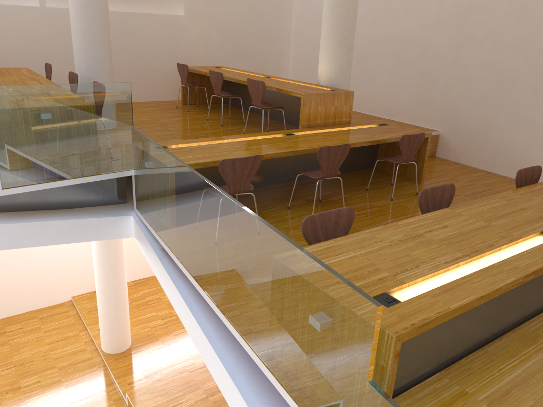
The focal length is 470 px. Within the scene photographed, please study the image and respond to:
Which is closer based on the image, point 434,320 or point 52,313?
point 434,320

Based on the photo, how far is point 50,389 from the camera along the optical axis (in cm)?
625

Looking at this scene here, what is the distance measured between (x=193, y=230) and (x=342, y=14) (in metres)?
3.80

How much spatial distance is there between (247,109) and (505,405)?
6.20 meters

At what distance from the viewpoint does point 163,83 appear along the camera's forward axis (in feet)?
26.1

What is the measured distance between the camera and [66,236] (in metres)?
4.03

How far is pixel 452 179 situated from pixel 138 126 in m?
3.98

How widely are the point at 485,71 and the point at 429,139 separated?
149cm

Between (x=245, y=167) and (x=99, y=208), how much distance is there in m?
1.60

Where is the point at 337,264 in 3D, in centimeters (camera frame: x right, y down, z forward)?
(31, 29, 224)

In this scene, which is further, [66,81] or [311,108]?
[66,81]

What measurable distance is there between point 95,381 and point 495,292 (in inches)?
231

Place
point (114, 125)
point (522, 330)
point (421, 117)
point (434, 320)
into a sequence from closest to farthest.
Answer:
point (434, 320) → point (522, 330) → point (114, 125) → point (421, 117)

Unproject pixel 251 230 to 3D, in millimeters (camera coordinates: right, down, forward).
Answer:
(-100, 137, 2363)

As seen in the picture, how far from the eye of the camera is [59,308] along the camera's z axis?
800 cm

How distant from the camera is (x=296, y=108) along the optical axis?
644 centimetres

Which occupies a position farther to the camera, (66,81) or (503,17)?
(66,81)

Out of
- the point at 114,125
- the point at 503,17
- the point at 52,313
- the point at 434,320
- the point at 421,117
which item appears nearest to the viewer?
the point at 434,320

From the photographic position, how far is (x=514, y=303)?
7.53 ft

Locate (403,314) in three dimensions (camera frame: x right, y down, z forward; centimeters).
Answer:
(52, 44, 187)

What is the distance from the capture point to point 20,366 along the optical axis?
6.63m

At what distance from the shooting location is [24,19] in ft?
21.4

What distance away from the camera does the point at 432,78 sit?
6.68m
